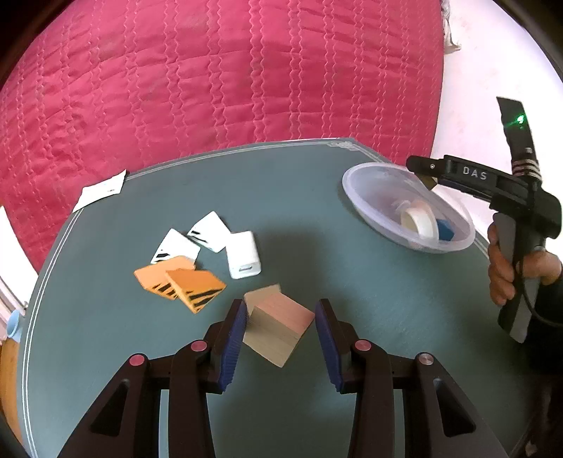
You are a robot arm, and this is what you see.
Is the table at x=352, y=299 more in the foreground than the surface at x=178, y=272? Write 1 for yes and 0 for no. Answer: 0
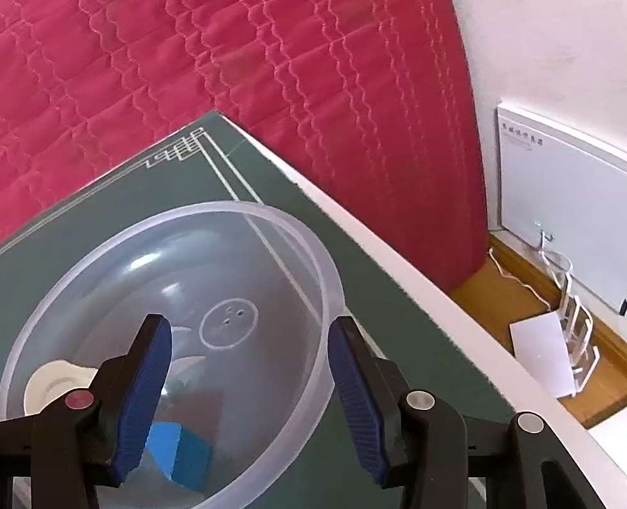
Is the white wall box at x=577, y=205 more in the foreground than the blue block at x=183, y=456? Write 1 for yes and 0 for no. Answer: 0
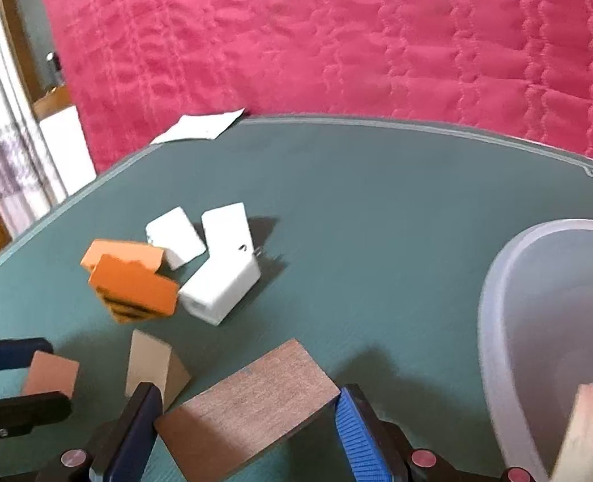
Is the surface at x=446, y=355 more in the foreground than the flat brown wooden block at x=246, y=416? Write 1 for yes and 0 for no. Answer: 0
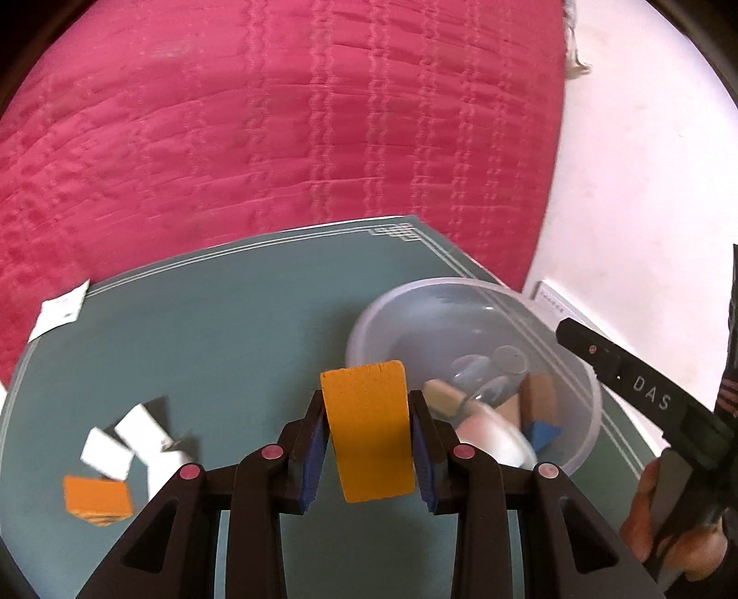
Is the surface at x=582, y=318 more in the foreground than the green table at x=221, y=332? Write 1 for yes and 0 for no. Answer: 0
